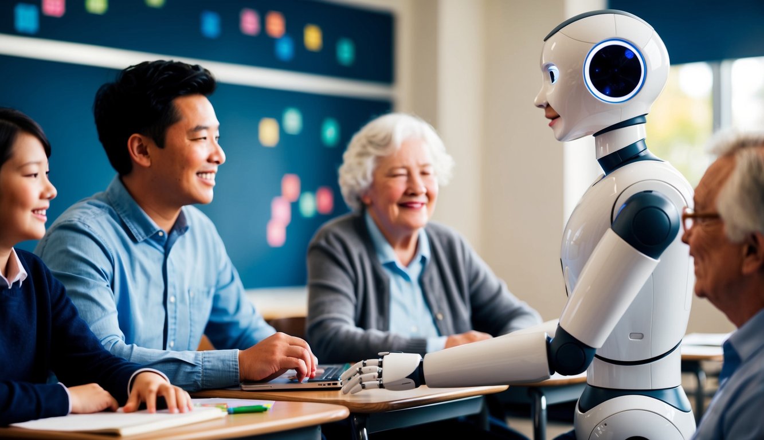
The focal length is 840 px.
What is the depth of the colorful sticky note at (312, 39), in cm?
500.0
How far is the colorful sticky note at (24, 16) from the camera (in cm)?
390.6
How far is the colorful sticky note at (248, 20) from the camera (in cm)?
472.7
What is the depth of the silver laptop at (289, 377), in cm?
187.4
